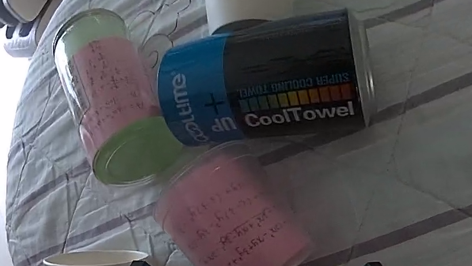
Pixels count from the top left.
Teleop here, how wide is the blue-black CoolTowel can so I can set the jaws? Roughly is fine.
59mm
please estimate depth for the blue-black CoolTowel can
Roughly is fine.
158mm
